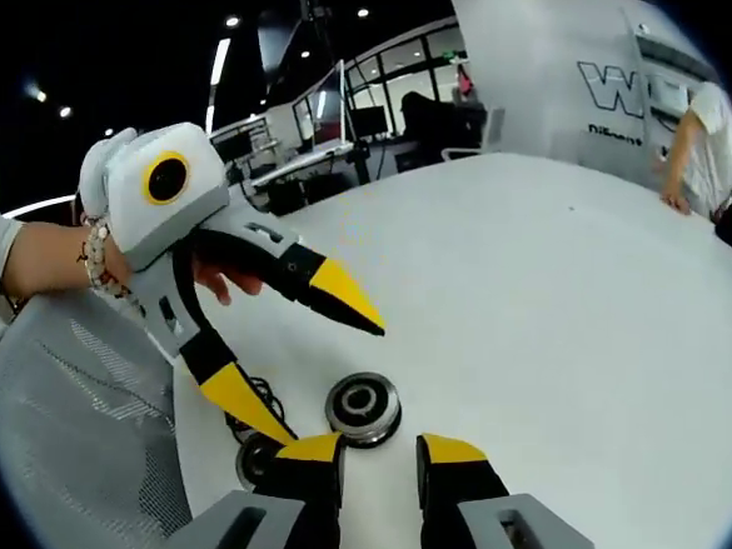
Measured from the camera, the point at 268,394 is 16.8 cm away.
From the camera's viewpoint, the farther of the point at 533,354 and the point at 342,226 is the point at 342,226.
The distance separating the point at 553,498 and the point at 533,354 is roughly 10.0 cm.
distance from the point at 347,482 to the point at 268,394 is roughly 8.8 cm
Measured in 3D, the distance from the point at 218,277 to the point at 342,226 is 26.3 cm.
